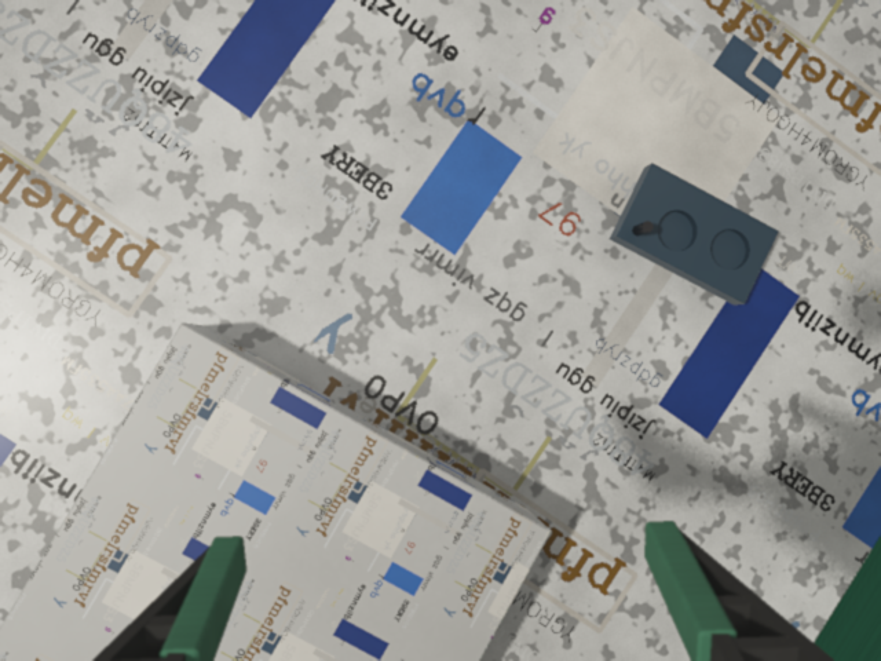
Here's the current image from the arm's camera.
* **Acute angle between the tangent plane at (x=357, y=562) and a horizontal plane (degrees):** 0°
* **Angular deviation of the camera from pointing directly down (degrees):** 6°
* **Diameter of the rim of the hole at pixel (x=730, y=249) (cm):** 2 centimetres
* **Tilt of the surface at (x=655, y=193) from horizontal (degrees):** 0°
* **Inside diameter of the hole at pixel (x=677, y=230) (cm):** 2 centimetres
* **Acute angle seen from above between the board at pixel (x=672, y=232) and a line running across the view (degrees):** 27°
